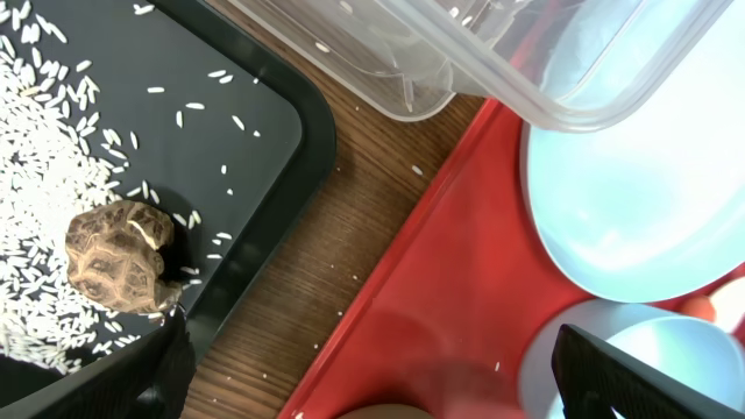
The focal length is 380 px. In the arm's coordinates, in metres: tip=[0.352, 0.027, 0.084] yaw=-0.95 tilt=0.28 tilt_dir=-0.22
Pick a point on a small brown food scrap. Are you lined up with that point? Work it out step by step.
Small brown food scrap: pixel (116, 256)
Where the gripper would land: (329, 227)
Error right in the picture ≈ -0.082 m
Error up in the picture ≈ 0.004 m
Picture right, in the arm's axes = (cos(yaw), sin(yaw)) = (cos(-0.95), sin(-0.95)) = (0.582, -0.813)
Picture up, in the arm's axes = (-sin(yaw), cos(yaw)) = (0.813, 0.582)
Move = error right × picture right + error up × picture up = -0.082 × (0.582, -0.813) + 0.004 × (0.813, 0.582) = (-0.044, 0.069) m
Target = tip + move = (0.352, 0.027) + (-0.044, 0.069) = (0.308, 0.096) m
Length of the move = √((-0.044)² + 0.069²) = 0.082 m
Lined up (within 0.02 m)? 0.082 ≥ 0.02, so no
